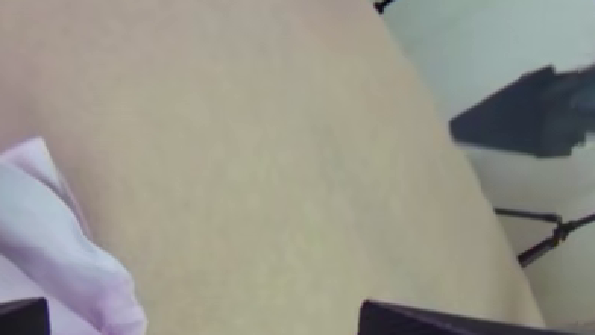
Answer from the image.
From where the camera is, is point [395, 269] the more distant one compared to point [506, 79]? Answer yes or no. no
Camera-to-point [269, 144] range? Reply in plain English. 37.4cm from the camera.
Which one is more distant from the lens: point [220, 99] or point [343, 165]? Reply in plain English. point [343, 165]
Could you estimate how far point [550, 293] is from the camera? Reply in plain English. About 191.0cm from the camera.
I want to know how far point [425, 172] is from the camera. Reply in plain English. 53.1cm, roughly.
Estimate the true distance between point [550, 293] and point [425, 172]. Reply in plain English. Around 172.1cm, point to point.
